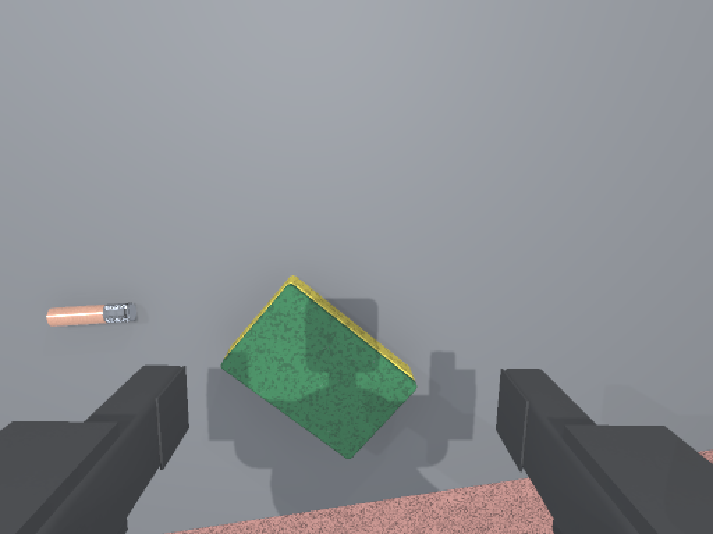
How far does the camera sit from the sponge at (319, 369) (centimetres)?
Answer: roughly 25.3 centimetres
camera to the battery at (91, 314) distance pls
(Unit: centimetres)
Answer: roughly 25.5 centimetres
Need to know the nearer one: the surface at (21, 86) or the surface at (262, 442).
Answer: the surface at (21, 86)
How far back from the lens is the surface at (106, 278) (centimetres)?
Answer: roughly 26.1 centimetres
